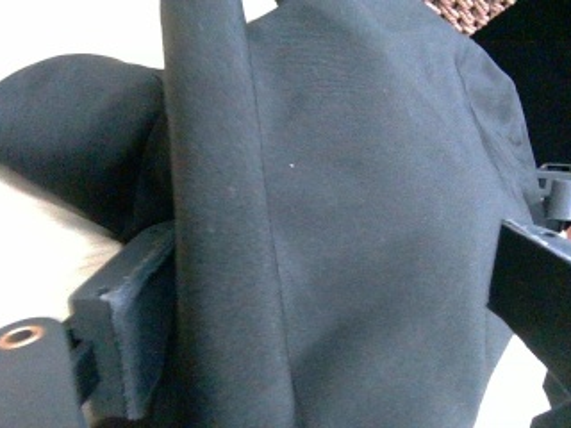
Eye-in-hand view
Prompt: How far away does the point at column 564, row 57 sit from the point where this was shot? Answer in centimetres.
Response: 103.5cm

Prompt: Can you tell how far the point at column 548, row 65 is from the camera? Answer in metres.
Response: 1.062m

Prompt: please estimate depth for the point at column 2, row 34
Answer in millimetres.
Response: 107mm

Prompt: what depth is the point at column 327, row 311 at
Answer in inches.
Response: 3.3in

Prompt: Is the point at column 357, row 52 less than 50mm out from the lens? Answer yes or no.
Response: no

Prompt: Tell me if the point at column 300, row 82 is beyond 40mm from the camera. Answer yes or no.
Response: yes

